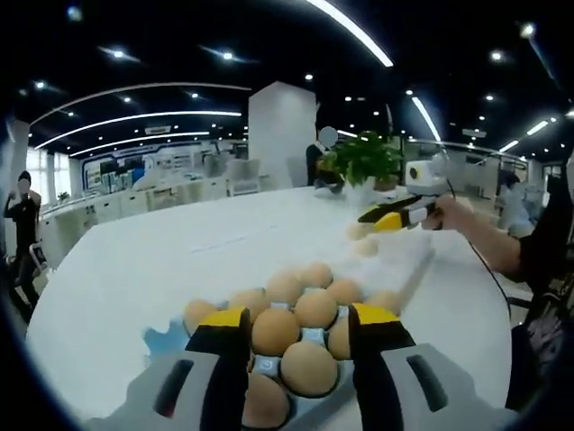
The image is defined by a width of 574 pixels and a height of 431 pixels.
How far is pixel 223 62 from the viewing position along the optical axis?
2461 millimetres

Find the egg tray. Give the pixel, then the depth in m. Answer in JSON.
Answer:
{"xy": [314, 335], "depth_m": 0.135}

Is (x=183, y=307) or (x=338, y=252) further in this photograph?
(x=338, y=252)

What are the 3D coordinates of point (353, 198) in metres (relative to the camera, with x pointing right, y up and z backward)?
(0.313, 0.079, -0.860)

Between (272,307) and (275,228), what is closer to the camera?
(272,307)

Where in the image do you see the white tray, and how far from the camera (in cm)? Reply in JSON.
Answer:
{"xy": [408, 261], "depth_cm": 25.9}

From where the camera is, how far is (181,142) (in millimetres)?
4393

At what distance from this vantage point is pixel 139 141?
3735mm

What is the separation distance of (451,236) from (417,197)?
11.08 inches

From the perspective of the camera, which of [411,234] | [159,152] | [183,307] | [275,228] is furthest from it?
[159,152]

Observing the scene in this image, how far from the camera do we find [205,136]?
15.164 ft

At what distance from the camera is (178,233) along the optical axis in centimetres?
48.8

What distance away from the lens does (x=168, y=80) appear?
8.080 ft

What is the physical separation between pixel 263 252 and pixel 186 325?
24.9 centimetres

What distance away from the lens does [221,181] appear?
8.914ft

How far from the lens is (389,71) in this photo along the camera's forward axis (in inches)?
96.14

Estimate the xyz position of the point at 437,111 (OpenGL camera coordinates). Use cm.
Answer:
(369.6, 263.4, -309.9)

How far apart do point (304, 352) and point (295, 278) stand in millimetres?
108

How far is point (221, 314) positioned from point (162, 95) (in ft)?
15.534
